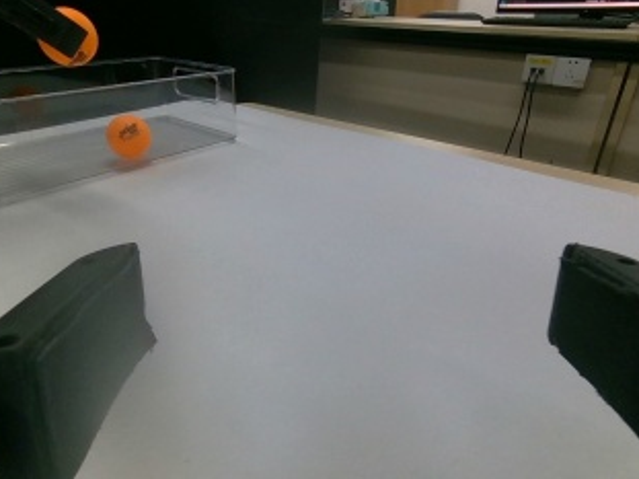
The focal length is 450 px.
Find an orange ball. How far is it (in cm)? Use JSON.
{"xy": [128, 132], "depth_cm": 39.5}
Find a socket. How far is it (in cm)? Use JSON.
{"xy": [537, 62], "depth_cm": 131.9}
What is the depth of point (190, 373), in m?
0.195
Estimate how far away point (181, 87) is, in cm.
42.3
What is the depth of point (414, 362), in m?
0.200
